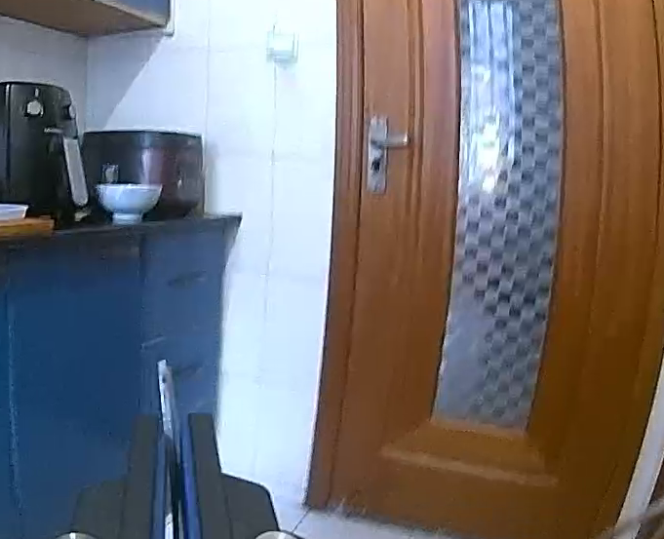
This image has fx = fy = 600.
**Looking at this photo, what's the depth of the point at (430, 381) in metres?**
1.49 m.

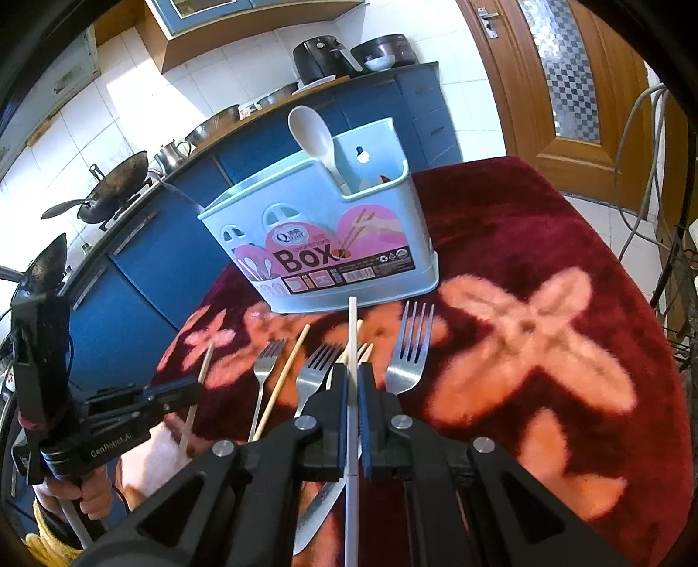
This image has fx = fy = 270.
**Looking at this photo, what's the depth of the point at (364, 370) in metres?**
0.11 m.

